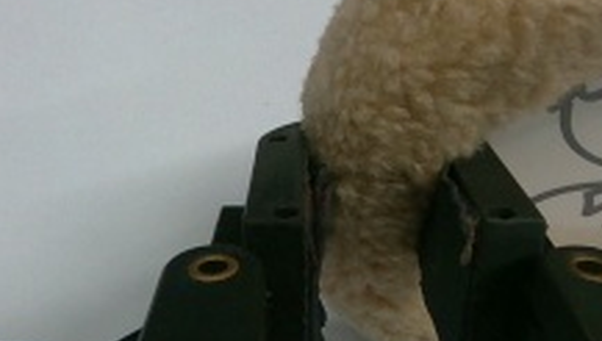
sensor-to-surface at column 403, row 292 distance: 117 mm
real distance the surface at column 345, row 237 to the surface at column 98, row 117: 119 mm
the surface at column 556, row 59 range from camera: 84 mm
the surface at column 375, row 87 ↔ the surface at column 403, row 292 distance: 45 mm
the surface at column 345, row 237 vs the surface at column 98, row 117 farther: the surface at column 98, row 117
lens-to-surface at column 448, row 223 distance: 89 mm
the surface at column 442, row 200 depth from viewpoint: 91 mm
the surface at column 375, row 87 camera depth: 92 mm
